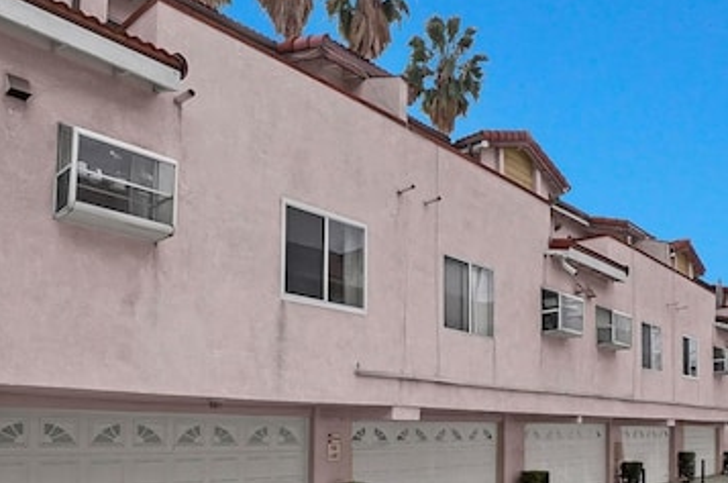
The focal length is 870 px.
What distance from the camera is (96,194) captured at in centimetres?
926

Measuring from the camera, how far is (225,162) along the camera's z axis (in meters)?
11.1

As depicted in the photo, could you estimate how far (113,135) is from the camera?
9.69 m

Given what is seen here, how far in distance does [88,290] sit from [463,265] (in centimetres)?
838

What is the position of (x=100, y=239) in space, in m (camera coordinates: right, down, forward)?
(-2.87, -0.02, 9.46)

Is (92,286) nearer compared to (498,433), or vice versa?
(92,286)

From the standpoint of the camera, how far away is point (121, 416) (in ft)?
38.1

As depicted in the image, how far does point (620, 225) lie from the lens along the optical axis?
28137 millimetres

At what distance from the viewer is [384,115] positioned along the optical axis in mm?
14266

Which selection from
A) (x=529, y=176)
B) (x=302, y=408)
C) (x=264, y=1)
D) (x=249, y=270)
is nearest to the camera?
(x=249, y=270)

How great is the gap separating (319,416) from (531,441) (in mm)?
8290

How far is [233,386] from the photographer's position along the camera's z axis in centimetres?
1095

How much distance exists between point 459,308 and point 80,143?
8503 mm

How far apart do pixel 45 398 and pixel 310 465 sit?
16.6ft

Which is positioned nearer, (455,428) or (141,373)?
(141,373)

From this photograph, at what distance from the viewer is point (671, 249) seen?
31180mm

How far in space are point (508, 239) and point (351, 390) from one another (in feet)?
20.4

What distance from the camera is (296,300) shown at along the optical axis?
474 inches

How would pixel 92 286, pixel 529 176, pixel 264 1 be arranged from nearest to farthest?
pixel 92 286
pixel 529 176
pixel 264 1

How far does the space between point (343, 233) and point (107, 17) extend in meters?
4.89

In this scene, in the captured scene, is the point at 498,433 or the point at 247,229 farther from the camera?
the point at 498,433

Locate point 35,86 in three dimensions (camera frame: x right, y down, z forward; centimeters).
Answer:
(-344, -163, 909)

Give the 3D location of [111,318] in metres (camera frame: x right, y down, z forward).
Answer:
(-2.77, 0.85, 9.53)
